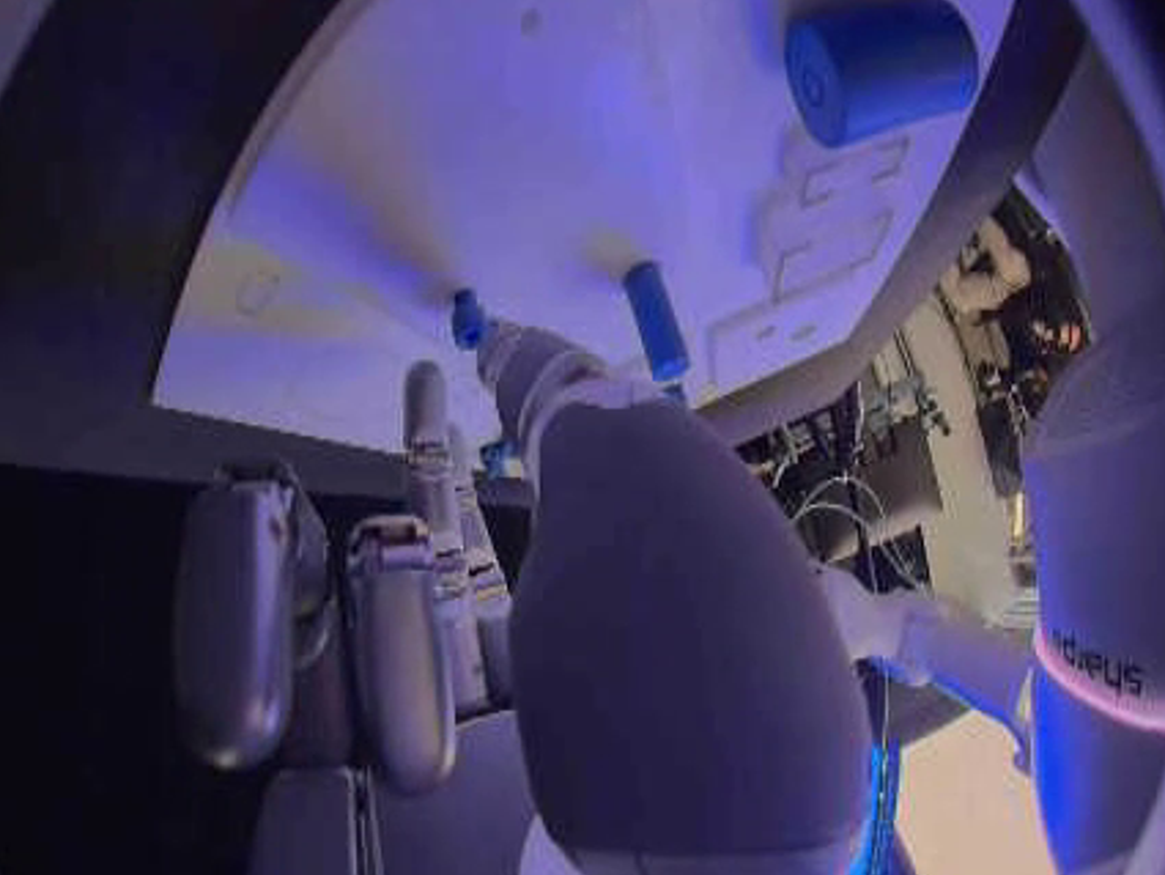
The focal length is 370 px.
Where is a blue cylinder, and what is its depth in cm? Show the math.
Pixel: (661, 341)
Edge pixels: (637, 264), (675, 379)
Span in the image = sqrt((675 - 637)**2 + (379 - 264)**2) = 121 px
Physical span ~ 4.3 cm
Depth = focal length * physical span / span in the image = 370 * 4.3 / 121 = 13.1 cm
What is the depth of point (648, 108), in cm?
8.6
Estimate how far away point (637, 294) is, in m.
0.14
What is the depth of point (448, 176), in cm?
9.1
